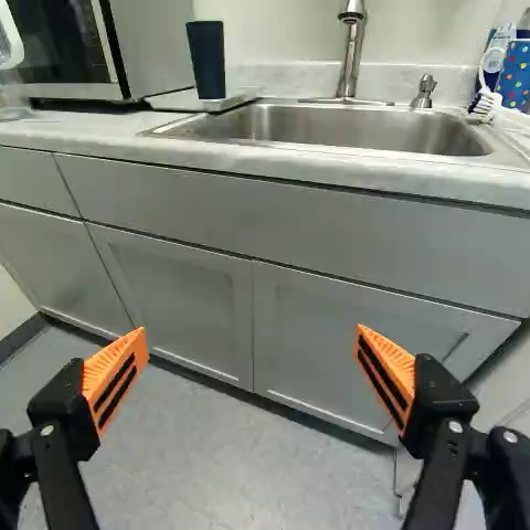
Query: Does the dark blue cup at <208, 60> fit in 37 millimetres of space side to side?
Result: No
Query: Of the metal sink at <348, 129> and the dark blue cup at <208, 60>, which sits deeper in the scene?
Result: That's the metal sink.
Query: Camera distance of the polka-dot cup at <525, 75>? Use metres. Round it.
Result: Its depth is about 0.53 metres.
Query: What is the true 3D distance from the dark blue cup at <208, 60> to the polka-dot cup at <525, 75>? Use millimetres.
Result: About 689 millimetres, straight-line.
